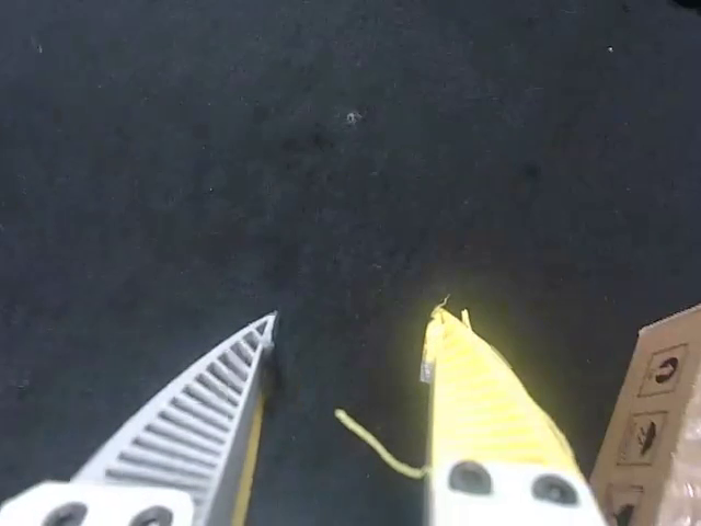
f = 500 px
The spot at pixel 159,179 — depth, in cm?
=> Depth: 24.1 cm.
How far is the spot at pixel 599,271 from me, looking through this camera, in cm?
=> It's 25.0 cm away.
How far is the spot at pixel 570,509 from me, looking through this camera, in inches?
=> Its depth is about 2.9 in.
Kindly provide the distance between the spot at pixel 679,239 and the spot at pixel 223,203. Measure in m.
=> Roughly 0.235 m.
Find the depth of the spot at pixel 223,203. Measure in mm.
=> About 240 mm from the camera.
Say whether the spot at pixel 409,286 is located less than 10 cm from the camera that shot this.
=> No
